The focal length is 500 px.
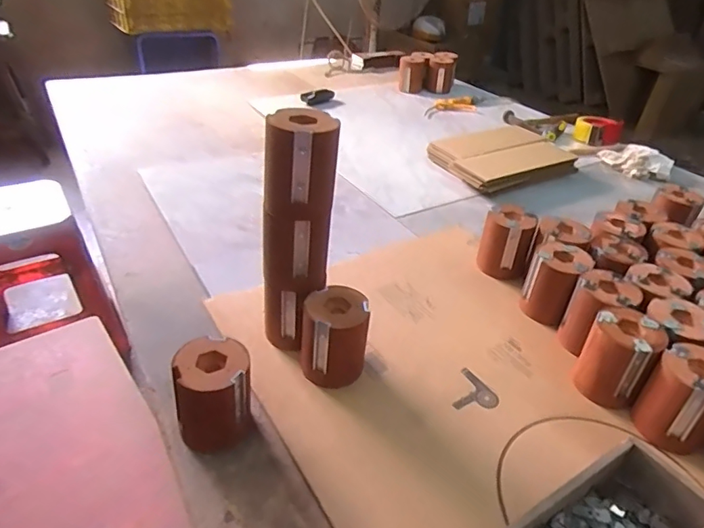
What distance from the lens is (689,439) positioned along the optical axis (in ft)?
1.827

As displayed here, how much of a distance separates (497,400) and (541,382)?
2.83 inches

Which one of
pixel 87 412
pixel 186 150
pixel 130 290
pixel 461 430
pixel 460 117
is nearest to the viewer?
pixel 461 430

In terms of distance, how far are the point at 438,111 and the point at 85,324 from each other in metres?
1.110

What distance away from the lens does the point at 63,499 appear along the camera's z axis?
0.729 meters

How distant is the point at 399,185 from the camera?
1089 millimetres

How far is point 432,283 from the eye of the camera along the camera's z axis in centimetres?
79.9

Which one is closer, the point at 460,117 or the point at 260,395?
the point at 260,395

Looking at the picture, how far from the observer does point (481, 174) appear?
3.706 feet

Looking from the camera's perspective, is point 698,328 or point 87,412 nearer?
point 698,328

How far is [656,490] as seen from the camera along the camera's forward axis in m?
0.497

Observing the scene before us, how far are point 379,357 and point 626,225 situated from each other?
18.44 inches

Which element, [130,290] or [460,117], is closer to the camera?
[130,290]

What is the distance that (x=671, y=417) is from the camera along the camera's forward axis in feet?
1.827

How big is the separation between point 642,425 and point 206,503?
493 mm

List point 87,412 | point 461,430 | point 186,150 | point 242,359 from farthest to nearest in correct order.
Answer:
point 186,150
point 87,412
point 461,430
point 242,359

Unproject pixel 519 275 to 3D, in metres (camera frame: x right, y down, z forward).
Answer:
(0.272, 0.019, 0.810)

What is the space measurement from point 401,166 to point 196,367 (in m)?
0.789

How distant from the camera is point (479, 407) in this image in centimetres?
60.8

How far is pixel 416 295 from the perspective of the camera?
2.521ft

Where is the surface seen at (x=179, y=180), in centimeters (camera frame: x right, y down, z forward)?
(-36.4, -17.6, 105.0)

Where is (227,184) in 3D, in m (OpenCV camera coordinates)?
(-0.264, -0.169, 1.060)

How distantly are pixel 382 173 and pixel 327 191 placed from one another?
1.973 feet
